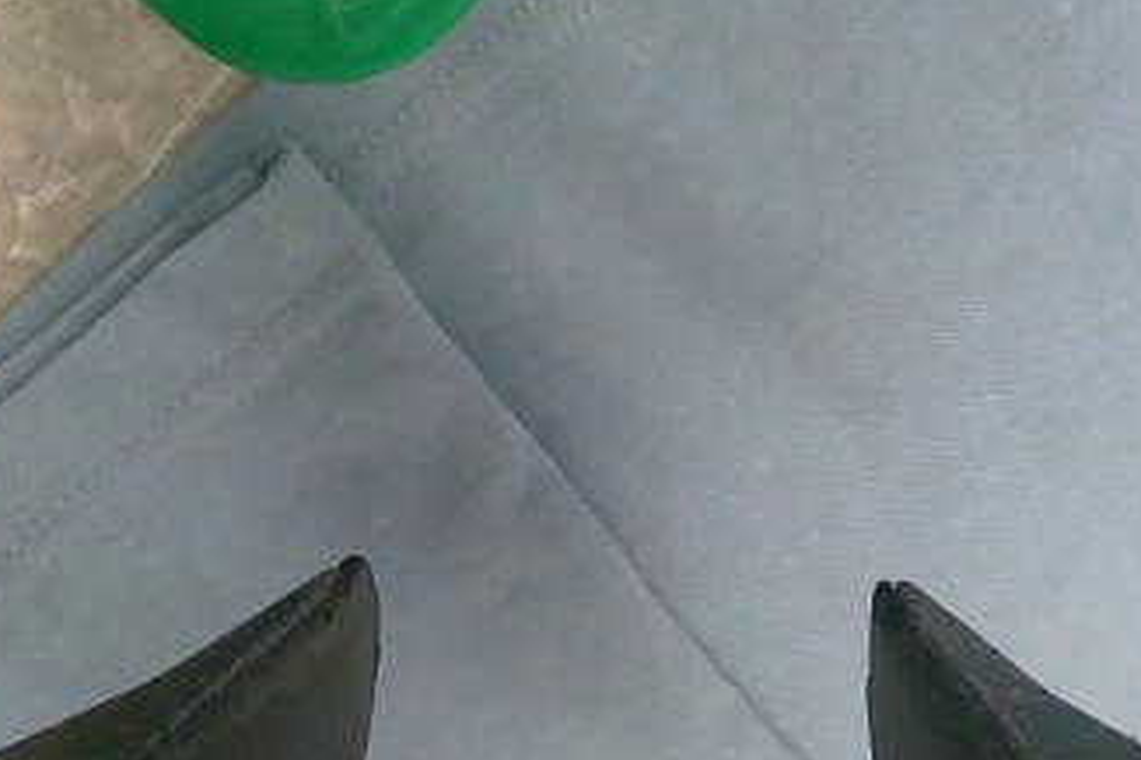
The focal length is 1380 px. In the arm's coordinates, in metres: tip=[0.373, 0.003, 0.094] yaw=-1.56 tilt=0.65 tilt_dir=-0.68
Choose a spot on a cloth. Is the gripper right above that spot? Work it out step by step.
Cloth: pixel (1111, 152)
Where the gripper would land: (420, 374)
Error right in the image ≈ 0.132 m
Error up in the image ≈ 0.026 m
Image right, in the arm's axes = (cos(yaw), sin(yaw)) = (cos(-1.56), sin(-1.56)) = (0.011, -1.000)
Image up, in the arm's axes = (-sin(yaw), cos(yaw)) = (1.000, 0.011)
Move = error right * image right + error up * image up = 0.132 * (0.011, -1.000) + 0.026 * (1.000, 0.011) = (0.027, -0.132) m
Goal = tip + move = (0.373, 0.003) + (0.027, -0.132) = (0.400, -0.129) m
Length of the move = sqrt(0.027^2 + (-0.132)^2) = 0.135 m
Lined up (within 0.02 m)? 0.135 >= 0.02, so no
